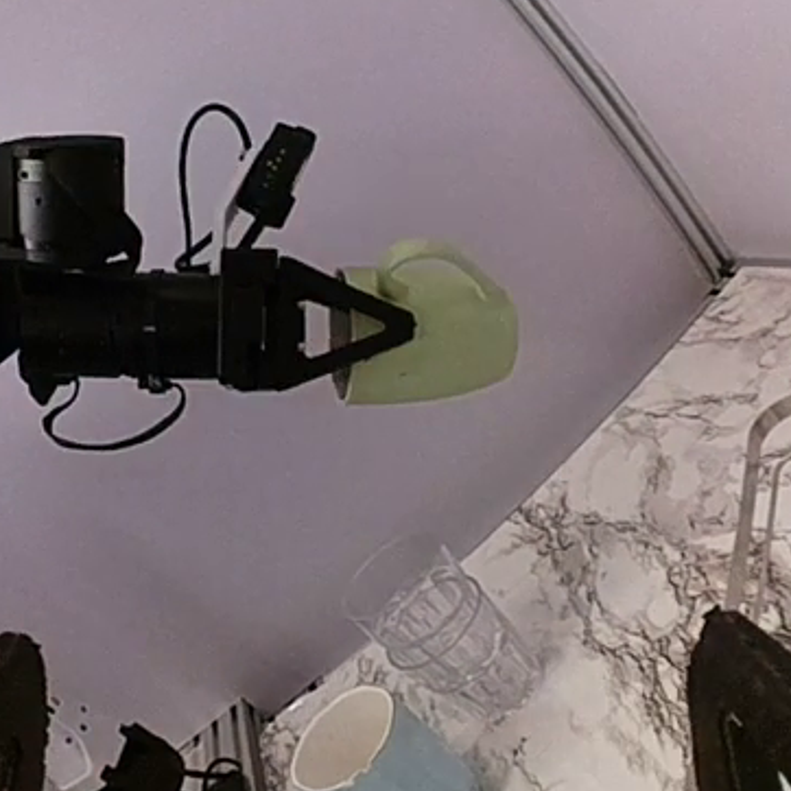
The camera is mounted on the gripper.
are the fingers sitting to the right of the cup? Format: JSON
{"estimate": false}
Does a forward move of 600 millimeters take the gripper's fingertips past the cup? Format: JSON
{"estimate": true}
